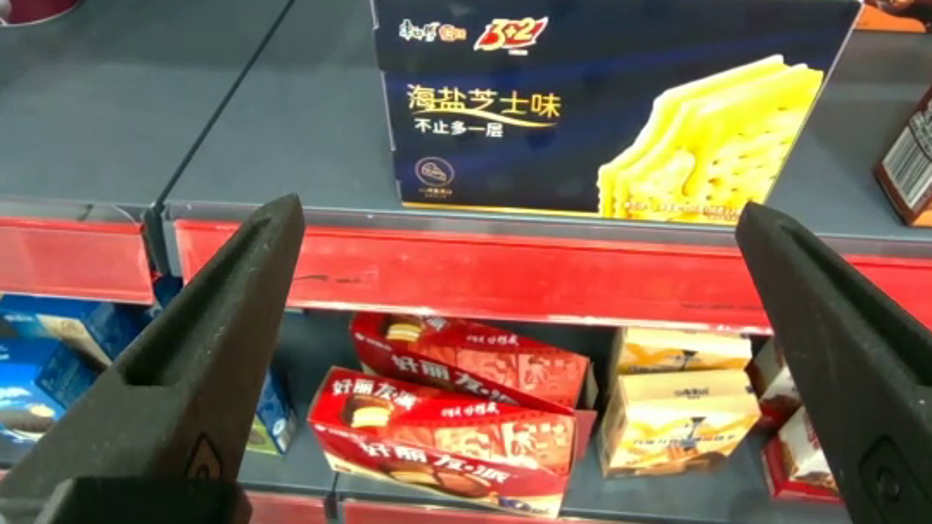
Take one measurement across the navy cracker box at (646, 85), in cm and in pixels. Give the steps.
Actual size ≈ 15.1 cm
Edges: (383, 71), (816, 95)
Size in pixels = √((816 − 383)² + (95 − 71)²) = 434 px
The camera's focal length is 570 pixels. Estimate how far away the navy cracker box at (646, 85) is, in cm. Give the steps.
Distance = focal length × actual size ÷ size in pixels = 570 × 15.1 ÷ 434 = 19.8 cm
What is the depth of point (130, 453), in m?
0.066
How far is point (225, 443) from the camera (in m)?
0.083
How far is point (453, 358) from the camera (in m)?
0.526
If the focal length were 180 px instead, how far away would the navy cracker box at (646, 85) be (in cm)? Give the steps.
Distance = focal length × actual size ÷ size in pixels = 180 × 15.1 ÷ 434 = 6.3 cm
